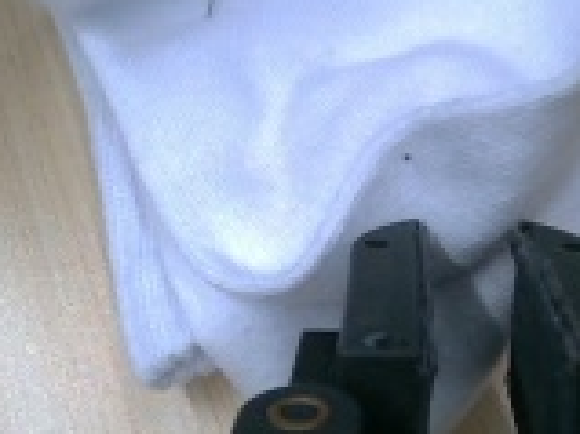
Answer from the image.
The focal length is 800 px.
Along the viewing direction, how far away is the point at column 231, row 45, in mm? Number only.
101

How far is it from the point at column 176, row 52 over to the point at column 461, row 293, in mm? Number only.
47

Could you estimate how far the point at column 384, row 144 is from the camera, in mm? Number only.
85

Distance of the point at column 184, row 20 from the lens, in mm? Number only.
104

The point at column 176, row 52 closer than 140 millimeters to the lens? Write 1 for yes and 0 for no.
1

